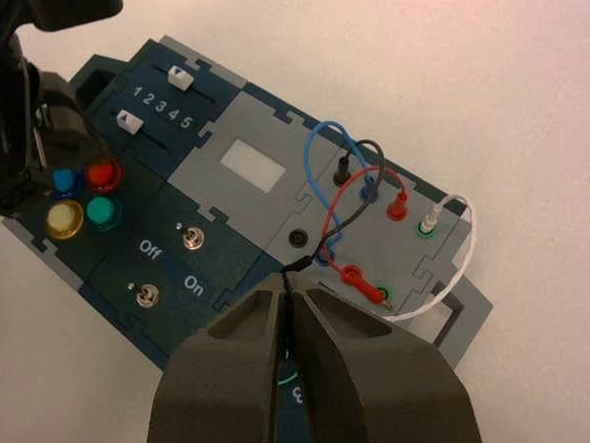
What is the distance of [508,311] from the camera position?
0.355m

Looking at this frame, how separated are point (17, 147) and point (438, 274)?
10.36 inches

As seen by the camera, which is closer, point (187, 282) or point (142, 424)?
point (187, 282)

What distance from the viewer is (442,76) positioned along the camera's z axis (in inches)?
16.87

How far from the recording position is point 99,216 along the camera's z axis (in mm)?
320

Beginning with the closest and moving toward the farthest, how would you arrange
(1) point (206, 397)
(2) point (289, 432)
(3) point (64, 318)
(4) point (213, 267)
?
(1) point (206, 397), (2) point (289, 432), (4) point (213, 267), (3) point (64, 318)

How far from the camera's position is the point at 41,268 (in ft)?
1.313

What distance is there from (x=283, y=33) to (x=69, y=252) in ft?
1.032

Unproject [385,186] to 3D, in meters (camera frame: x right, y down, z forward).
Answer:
(0.064, -0.025, 0.316)

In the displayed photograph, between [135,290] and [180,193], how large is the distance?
80 mm

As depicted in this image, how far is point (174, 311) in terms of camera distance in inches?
11.89

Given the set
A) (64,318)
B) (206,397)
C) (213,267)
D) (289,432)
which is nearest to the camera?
(206,397)

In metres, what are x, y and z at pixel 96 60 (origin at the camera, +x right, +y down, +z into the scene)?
(-0.181, -0.147, 0.376)

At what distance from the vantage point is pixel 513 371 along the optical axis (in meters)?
0.341

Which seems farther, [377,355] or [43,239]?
[43,239]

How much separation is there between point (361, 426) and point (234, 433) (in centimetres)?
2.1

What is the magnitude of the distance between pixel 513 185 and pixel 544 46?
148mm

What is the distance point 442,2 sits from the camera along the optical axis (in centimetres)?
45.4

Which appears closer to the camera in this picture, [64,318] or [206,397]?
[206,397]

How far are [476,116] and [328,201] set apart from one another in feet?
0.622

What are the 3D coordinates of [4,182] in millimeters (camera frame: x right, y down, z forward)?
(-149, -20, 208)

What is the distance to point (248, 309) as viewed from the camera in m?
0.105

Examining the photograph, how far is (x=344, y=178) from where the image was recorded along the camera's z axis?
0.318 m
